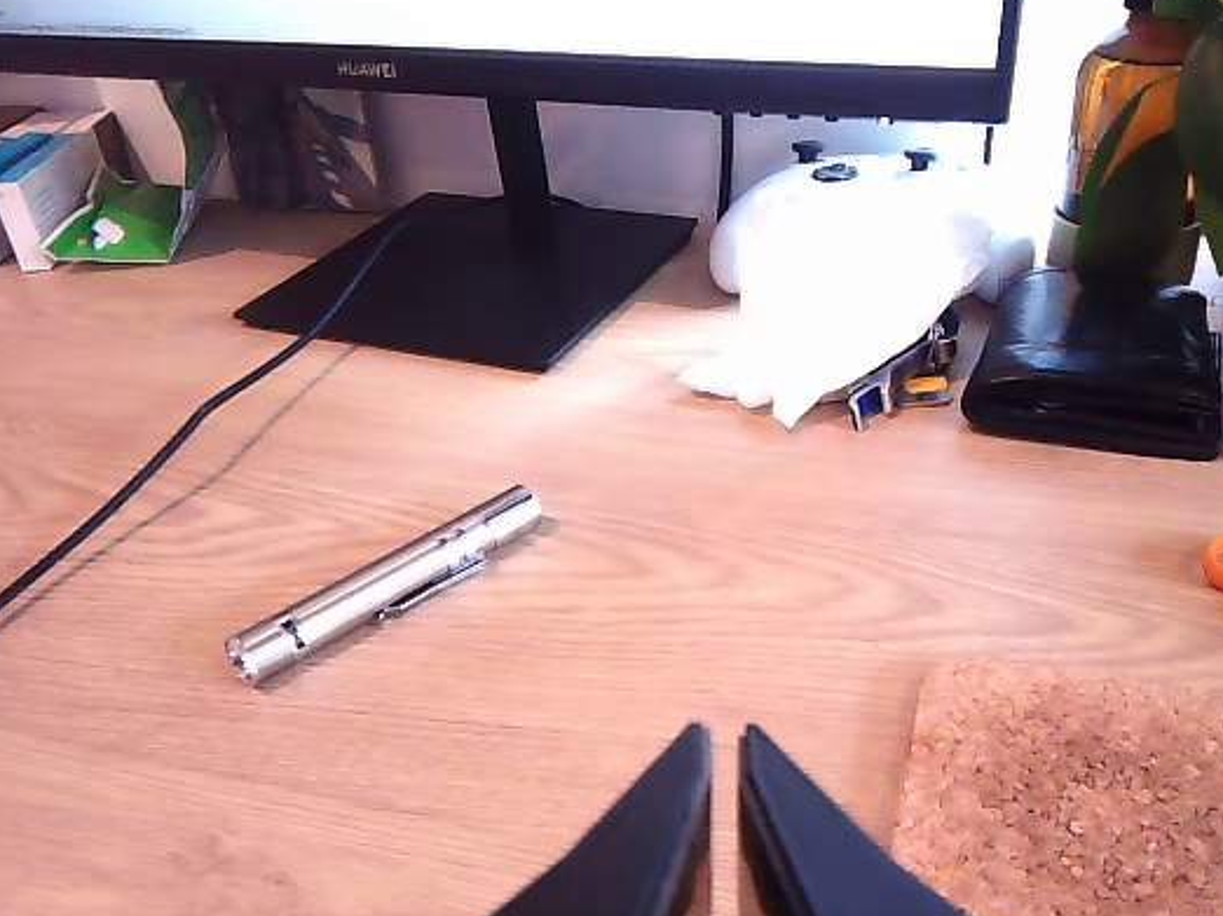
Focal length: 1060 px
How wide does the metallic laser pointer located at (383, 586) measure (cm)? 2 centimeters
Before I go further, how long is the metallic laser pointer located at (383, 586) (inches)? 4 inches
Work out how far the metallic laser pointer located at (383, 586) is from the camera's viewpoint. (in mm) 345 millimeters
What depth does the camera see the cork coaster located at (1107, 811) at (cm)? 26 centimeters
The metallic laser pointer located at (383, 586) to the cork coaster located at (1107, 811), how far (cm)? 22 centimeters
